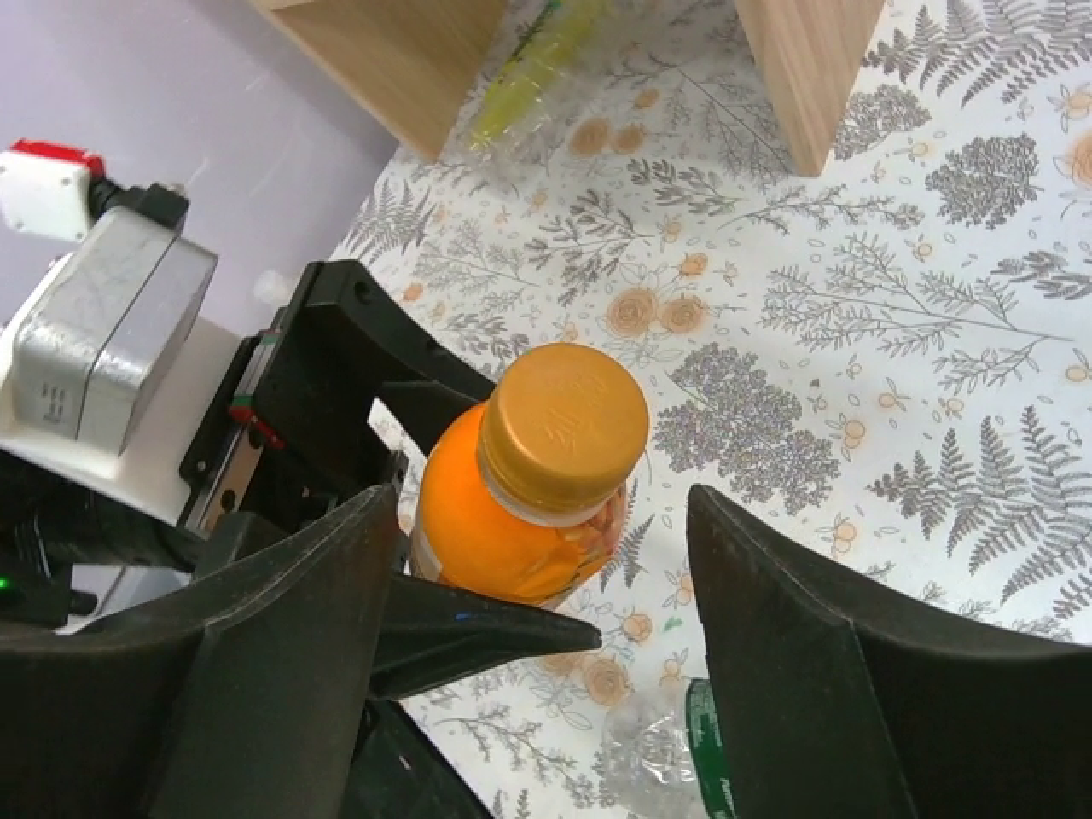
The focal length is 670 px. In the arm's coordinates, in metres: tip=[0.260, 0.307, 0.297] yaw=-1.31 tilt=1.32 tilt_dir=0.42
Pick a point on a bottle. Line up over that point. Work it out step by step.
Bottle: at (521, 504)
Spot straight below the gripper: (561, 512)
Gap right in the image ≈ -0.013 m
Gap up in the image ≈ 0.005 m
Image right, in the arm's axes = (cos(yaw), sin(yaw)) = (cos(-1.31), sin(-1.31)) = (0.258, -0.966)
Image up, in the arm's axes = (-sin(yaw), cos(yaw)) = (0.966, 0.258)
Move = gap right * image right + gap up * image up = -0.013 * (0.258, -0.966) + 0.005 * (0.966, 0.258) = (0.001, 0.014) m
Target = tip + move = (0.260, 0.307) + (0.001, 0.014) = (0.261, 0.321) m
Distance to move = sqrt(0.001^2 + 0.014^2) = 0.014 m
Already lined up (within 0.02 m)? 0.014 < 0.02, so yes
